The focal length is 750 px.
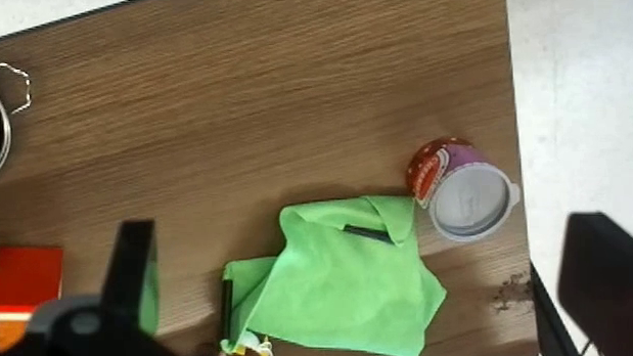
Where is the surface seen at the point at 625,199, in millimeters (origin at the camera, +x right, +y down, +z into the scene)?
(621, 43, 1601)

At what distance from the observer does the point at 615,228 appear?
153 mm

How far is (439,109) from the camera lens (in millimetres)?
601

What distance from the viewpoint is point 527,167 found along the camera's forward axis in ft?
4.94

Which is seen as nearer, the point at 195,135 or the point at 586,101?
the point at 195,135

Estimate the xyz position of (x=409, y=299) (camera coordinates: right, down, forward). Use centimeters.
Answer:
(7.7, 10.2, 64.9)

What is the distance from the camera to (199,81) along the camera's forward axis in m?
0.55

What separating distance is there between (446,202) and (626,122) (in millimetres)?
1047

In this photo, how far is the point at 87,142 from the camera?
21.49 inches

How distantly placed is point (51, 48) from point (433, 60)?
283mm

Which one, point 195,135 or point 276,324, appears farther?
point 276,324

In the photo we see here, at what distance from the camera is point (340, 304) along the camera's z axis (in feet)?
2.08

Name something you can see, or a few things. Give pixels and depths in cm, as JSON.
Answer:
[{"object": "brown wooden table", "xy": [194, 88], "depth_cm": 54.6}]

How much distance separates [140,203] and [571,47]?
105.5 cm

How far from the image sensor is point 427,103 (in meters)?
0.60

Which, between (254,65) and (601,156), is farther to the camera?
(601,156)

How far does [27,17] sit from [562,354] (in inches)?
35.04

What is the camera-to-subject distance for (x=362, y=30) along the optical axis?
21.91 inches
